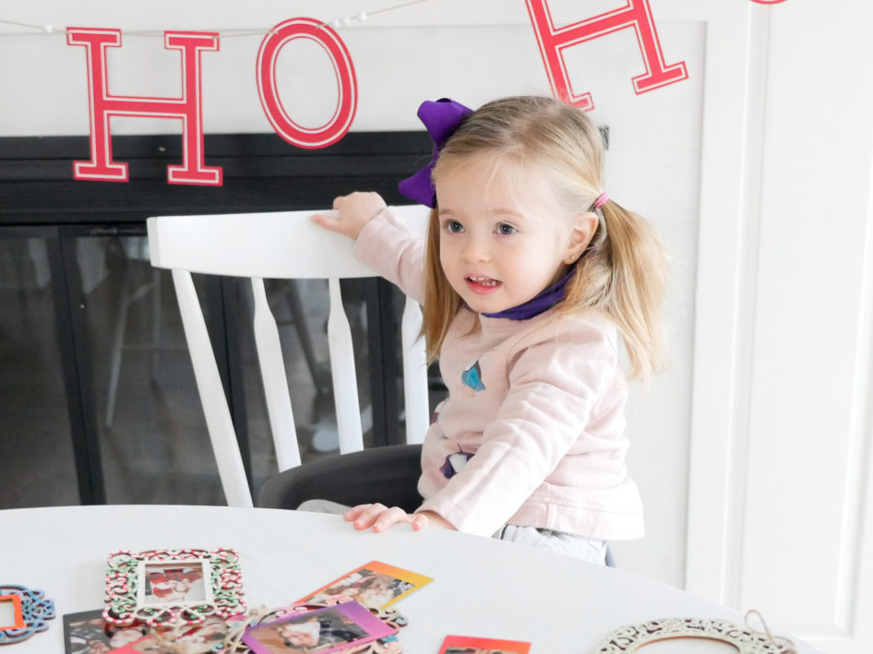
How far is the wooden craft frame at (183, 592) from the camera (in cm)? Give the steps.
Edges: (104, 591), (243, 585)
Physical size: about 10.4 cm
Apparent size = sqrt((243 - 104)^2 + (591 - 585)^2) = 139 px
Focal length: about 1010 px
Distance from the camera = focal length * physical size / apparent size = 1010 * 10.4 / 139 = 75.6 cm
